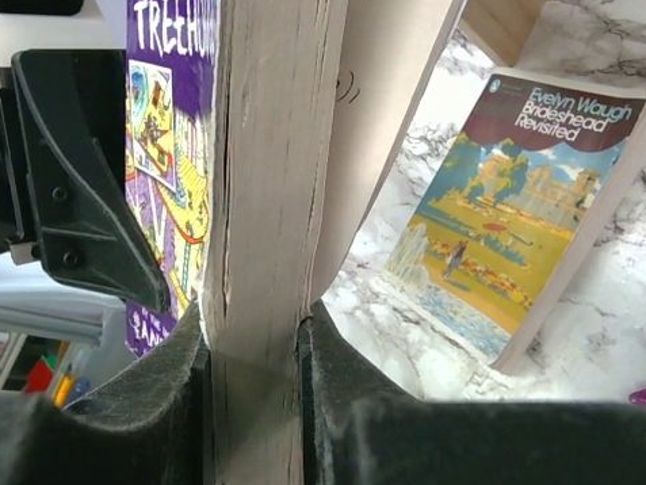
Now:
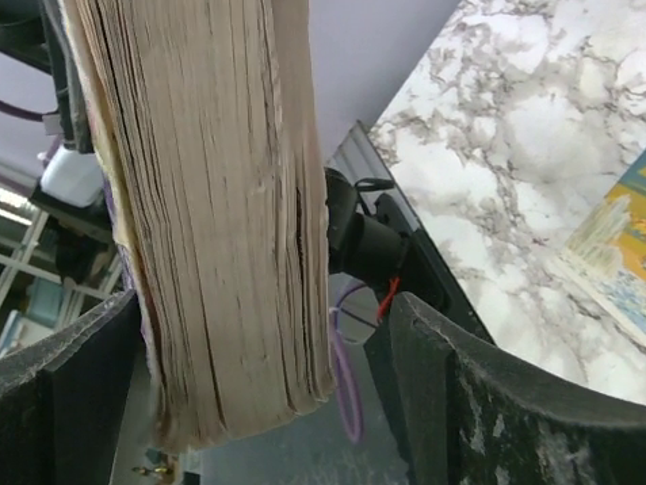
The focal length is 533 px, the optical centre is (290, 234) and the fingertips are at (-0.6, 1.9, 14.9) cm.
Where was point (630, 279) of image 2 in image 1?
[436, 290]
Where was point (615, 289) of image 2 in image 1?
[427, 299]
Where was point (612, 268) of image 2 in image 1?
[423, 283]
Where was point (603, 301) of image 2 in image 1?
[420, 310]
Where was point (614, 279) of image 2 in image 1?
[425, 292]
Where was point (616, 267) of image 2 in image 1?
[425, 282]
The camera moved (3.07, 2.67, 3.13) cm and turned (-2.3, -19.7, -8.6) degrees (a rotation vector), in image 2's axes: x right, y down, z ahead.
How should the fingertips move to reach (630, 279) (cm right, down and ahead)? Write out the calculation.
In image 1: (436, 290)
Lens distortion: small
With the camera's turn undone = (436, 290) rotated by (2.3, 19.7, 8.6) degrees = (650, 316)
Shift in y = 316 - 279 = 37 px
Pixels from centre = 316 - 234 = 82 px
Depth = (focal length · move down - pixels from centre · move ahead) / shift = (533 · 2.67 - 82 · 3.13) / 37 = (1423.11 - 256.66) / 37 = 1166.45 / 37 = 31.5 cm
Right of the camera ≈ 20.4 cm
Down from the camera ≈ 2.7 cm
Offset = (right, down, depth) - fingertips = (20.4, 2.7, 31.5) - (-0.6, 1.9, 14.9) = (21.0, 0.8, 16.6) cm
Between the fingers? no
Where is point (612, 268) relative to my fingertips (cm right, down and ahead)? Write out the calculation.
In image 1: (423, 283)
Lens distortion: small
With the camera's turn undone = (423, 283) rotated by (2.3, 19.7, 8.6) degrees = (634, 305)
Shift in y = 305 - 268 = 37 px
Pixels from centre = 305 - 234 = 71 px
Depth = (focal length · move down - pixels from centre · move ahead) / shift = (533 · 2.67 - 71 · 3.13) / 37 = (1423.11 - 222.23) / 37 = 1200.88 / 37 = 32.5 cm
Right of the camera ≈ 20.0 cm
Down from the camera ≈ 2.1 cm
Offset = (right, down, depth) - fingertips = (20.0, 2.1, 32.5) - (-0.6, 1.9, 14.9) = (20.6, 0.2, 17.6) cm
Between the fingers? no
